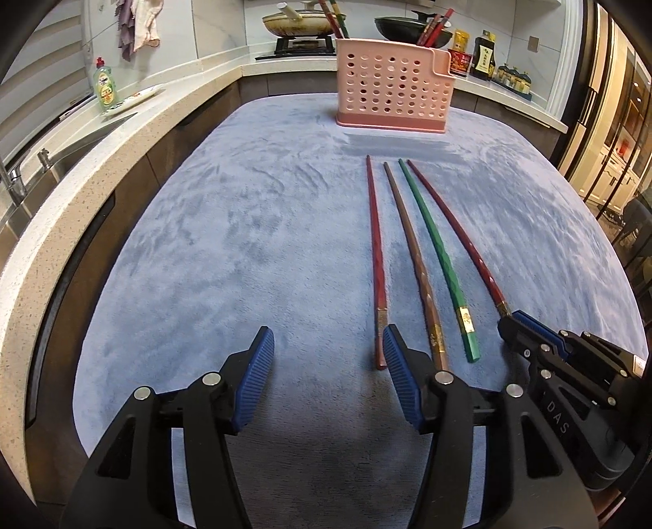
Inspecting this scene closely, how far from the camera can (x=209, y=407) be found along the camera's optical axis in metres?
0.061

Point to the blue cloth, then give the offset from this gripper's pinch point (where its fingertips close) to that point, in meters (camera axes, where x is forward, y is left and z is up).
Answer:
(244, 243), offset (0.068, 0.068, 0.051)

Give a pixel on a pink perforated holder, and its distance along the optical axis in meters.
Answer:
(393,92), 0.295 meters

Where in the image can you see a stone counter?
(82, 171)

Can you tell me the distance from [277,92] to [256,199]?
64.3cm

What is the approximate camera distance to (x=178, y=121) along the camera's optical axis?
0.336m

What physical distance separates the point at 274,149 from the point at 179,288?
0.704 ft

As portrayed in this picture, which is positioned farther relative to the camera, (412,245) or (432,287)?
(412,245)

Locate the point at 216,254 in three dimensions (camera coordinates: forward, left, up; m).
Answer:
(0.192, 0.090, 0.008)

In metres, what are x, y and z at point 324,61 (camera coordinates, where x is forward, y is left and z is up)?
(0.561, 0.007, 0.599)

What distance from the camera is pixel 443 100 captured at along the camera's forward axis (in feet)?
0.999

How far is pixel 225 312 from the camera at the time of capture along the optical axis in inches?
6.34

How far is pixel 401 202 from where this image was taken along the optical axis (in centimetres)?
22.6

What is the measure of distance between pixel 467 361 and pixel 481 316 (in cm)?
3.8

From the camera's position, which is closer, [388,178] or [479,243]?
[479,243]

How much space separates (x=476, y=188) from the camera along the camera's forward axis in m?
0.250

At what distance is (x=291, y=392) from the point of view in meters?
0.131

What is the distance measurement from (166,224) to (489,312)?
303 mm

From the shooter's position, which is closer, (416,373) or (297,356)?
(416,373)

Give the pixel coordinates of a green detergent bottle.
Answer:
[105, 86]

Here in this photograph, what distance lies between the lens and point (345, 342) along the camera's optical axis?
0.150 m
